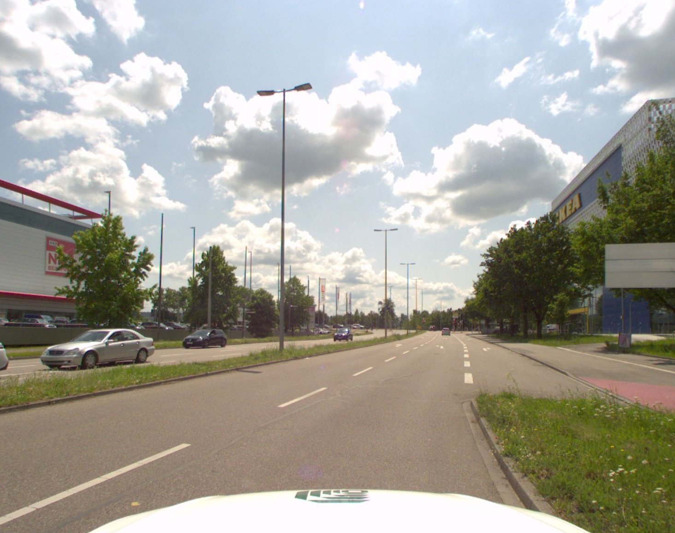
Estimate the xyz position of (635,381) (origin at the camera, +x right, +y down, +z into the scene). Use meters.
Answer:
(9.00, 3.47, 13.58)

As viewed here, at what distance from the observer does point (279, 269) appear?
2034 centimetres

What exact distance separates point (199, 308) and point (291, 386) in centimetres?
4024

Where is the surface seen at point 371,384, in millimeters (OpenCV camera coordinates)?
(912, 3171, 11901)

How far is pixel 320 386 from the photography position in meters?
11.1

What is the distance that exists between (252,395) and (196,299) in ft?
134

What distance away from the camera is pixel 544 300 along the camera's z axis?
2035 inches

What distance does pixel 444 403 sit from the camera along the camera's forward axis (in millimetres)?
9181

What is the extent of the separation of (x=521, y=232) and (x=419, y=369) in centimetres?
4369

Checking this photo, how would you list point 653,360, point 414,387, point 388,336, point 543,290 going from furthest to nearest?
point 543,290
point 388,336
point 653,360
point 414,387

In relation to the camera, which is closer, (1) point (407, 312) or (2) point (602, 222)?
(2) point (602, 222)

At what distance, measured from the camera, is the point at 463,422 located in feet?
23.6

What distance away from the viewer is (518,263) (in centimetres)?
5645

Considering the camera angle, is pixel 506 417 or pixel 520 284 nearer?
pixel 506 417

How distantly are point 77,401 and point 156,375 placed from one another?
288cm

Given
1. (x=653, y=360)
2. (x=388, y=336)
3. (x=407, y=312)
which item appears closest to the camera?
(x=653, y=360)

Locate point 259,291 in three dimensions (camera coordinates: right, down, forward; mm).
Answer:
(-11263, 3572, 63344)

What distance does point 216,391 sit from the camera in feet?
31.9

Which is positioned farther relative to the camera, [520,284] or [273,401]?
[520,284]

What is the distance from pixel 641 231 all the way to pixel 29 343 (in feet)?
144

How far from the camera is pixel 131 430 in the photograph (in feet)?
19.2

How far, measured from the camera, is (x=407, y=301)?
75682mm

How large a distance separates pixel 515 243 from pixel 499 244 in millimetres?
2089
